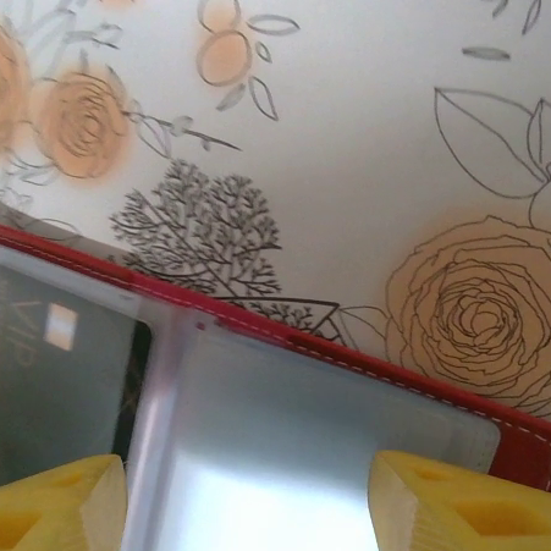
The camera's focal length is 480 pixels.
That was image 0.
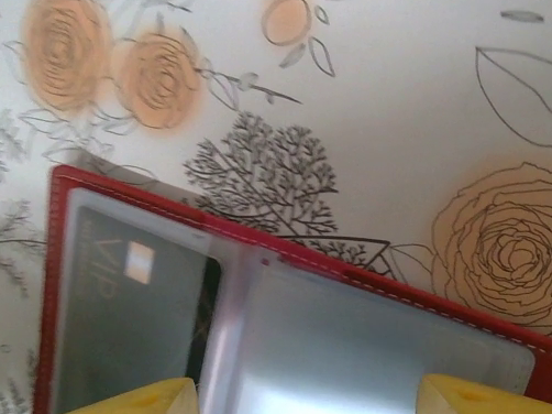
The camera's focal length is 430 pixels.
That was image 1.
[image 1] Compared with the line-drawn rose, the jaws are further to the left in the image.
